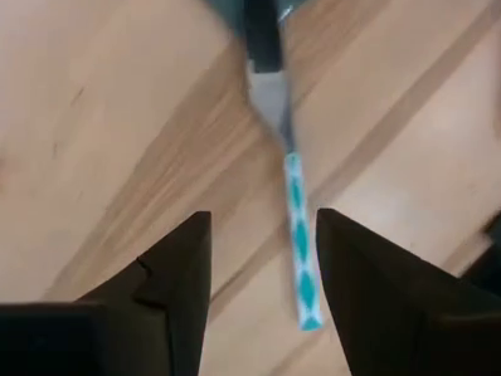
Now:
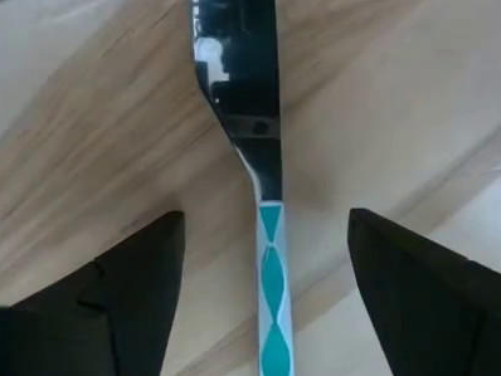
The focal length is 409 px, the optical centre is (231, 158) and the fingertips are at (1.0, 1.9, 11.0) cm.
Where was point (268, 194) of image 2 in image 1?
[289, 149]
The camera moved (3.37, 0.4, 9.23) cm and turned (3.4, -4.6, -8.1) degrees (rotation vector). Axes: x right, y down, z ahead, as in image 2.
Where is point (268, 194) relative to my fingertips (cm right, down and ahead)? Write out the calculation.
Same point in image 1: (289, 149)
Lens distortion: small
With the camera's turn undone = (289, 149) rotated by (-3.4, 4.6, 8.1) degrees = (322, 184)
Parallax in x = 322 - 268 = 54 px
Pixels from centre = 322 - 231 = 91 px
Depth = (focal length * move right - pixels from centre * move ahead) / parallax = (409 * 3.37 - 91 * 9.23) / 54 = (1378.33 - 839.93) / 54 = 538.4 / 54 = 10.0 cm
Right of the camera = (x - centre x) * depth / focal length = (268 - 231) * 10.0 / 409 = 0.9 cm
Down from the camera = (y - centre y) * depth / focal length = (194 - 158) * 10.0 / 409 = 0.9 cm
Offset = (right, down, depth) - fingertips = (0.9, 0.9, 10.0) - (1.0, 1.9, 11.0) = (-0.1, -1.0, -1.0) cm
Is that point where the fingertips would close? maybe
